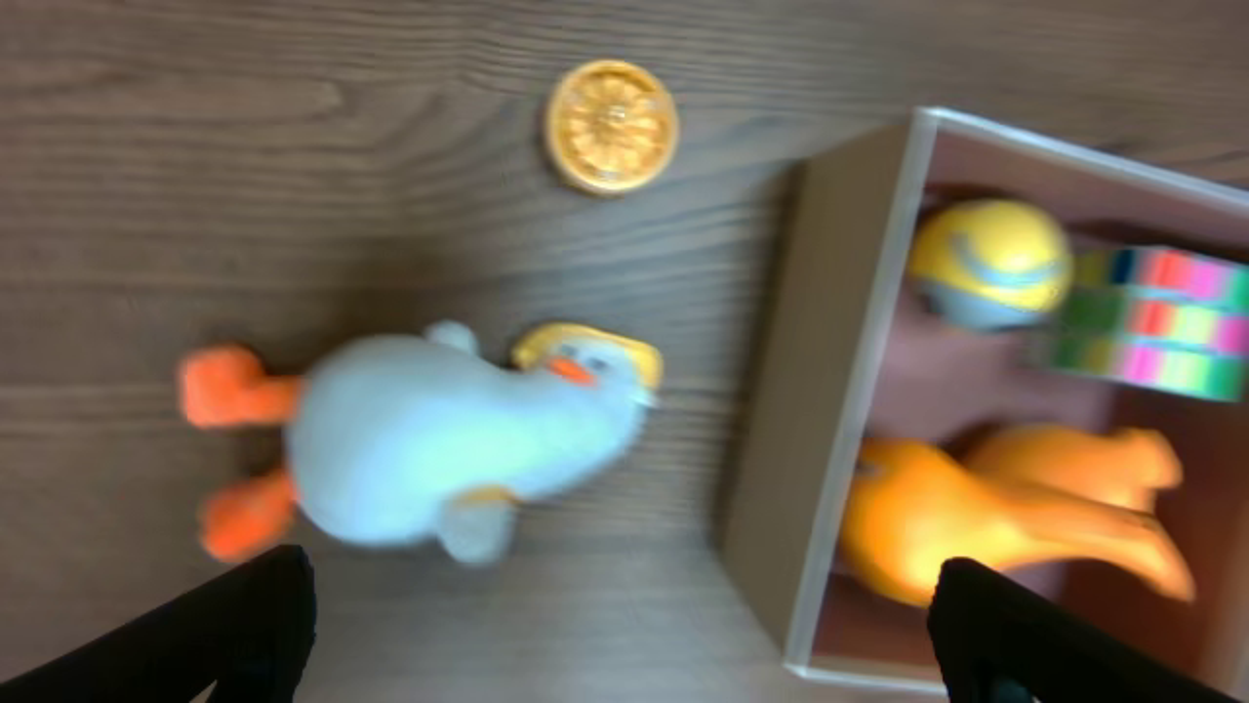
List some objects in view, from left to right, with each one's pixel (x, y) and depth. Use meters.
1. white plush duck: [393, 440]; 0.206 m
2. round gold object: [611, 127]; 0.252 m
3. cardboard box: [849, 350]; 0.214 m
4. orange plush toy: [1031, 495]; 0.257 m
5. colorful puzzle cube: [1156, 317]; 0.259 m

